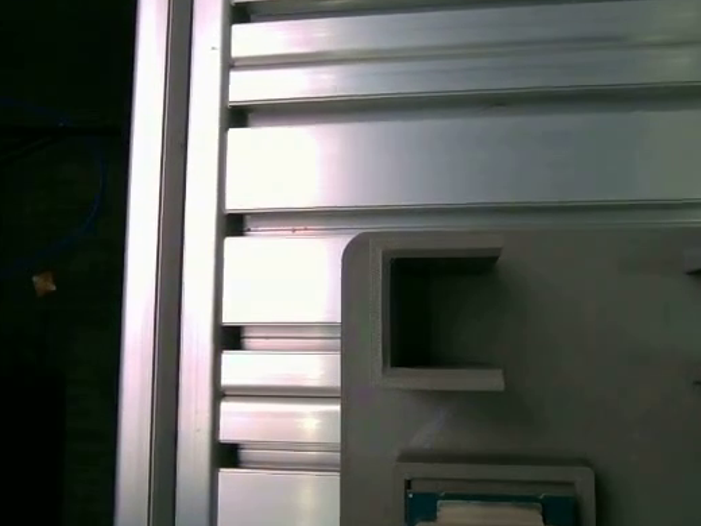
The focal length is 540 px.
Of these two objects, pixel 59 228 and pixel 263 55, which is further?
pixel 59 228

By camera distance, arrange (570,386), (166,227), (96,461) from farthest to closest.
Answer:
(96,461) > (166,227) > (570,386)

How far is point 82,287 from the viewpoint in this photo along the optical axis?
113.2 cm

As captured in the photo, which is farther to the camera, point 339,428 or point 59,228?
point 59,228

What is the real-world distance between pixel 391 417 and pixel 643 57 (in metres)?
0.15

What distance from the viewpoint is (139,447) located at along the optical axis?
0.584ft

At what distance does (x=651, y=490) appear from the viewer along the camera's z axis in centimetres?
15.7

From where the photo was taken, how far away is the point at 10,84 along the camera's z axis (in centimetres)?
119.2

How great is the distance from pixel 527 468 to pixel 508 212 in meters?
0.08

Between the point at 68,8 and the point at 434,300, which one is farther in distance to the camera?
the point at 68,8

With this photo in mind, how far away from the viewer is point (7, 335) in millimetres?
1130

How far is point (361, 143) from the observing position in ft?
0.63

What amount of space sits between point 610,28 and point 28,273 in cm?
122.9

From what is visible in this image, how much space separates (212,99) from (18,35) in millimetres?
1278

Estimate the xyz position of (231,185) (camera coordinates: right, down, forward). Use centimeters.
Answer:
(-4.2, -2.7, 19.4)

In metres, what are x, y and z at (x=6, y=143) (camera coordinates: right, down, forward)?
(-0.729, -0.252, 1.174)

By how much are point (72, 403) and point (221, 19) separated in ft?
3.67

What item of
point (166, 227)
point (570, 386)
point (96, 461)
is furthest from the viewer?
point (96, 461)

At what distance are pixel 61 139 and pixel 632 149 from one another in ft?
4.02

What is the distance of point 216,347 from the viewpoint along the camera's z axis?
18.6cm

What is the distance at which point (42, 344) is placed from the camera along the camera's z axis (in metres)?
1.13

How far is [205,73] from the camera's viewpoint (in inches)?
7.86

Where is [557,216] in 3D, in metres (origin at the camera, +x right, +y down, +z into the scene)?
(0.070, -0.016, 0.177)
